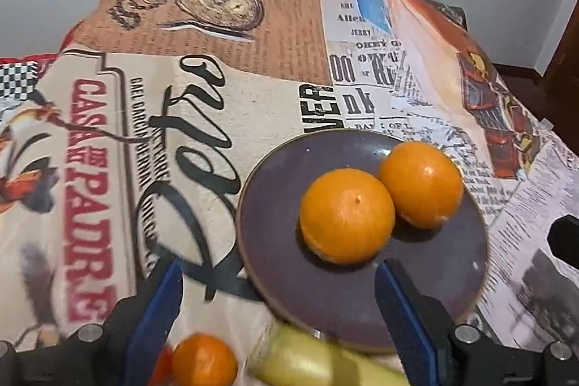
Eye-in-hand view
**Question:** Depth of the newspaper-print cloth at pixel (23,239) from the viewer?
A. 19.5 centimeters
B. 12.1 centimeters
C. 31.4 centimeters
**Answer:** A

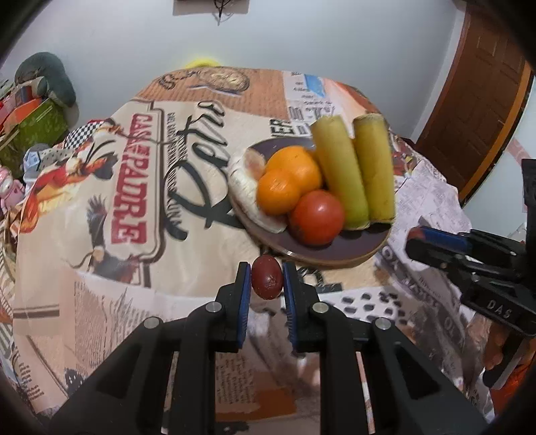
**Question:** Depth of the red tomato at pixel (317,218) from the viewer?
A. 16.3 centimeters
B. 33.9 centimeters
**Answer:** A

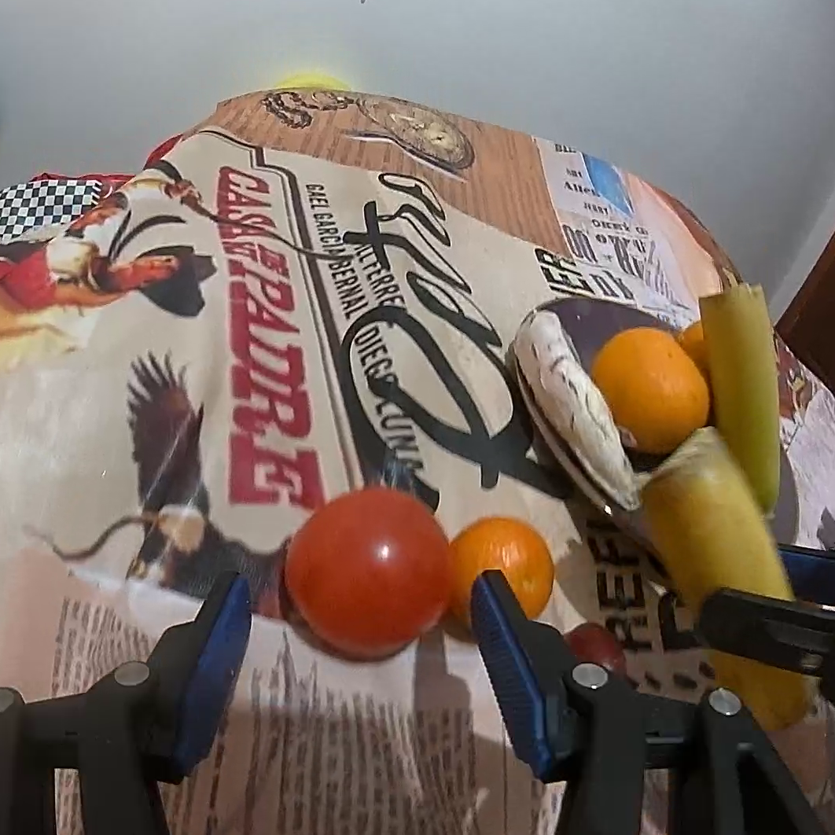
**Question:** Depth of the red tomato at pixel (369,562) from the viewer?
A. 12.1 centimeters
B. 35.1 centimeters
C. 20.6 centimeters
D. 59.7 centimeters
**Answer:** A

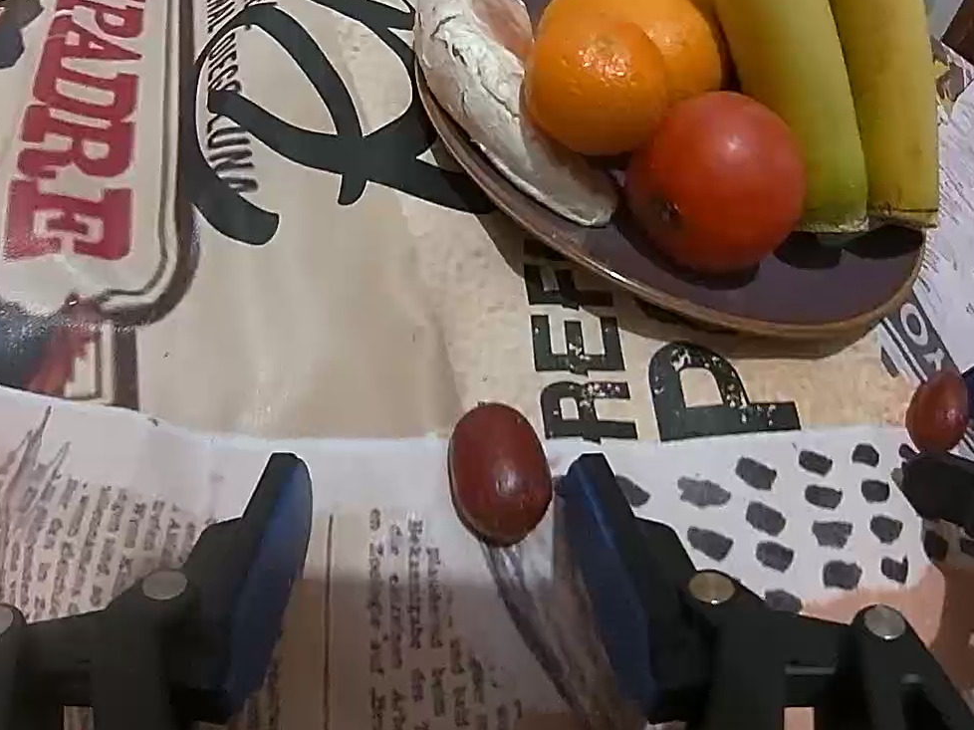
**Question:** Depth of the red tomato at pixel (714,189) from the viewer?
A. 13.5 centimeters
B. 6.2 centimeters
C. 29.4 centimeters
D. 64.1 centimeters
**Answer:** A

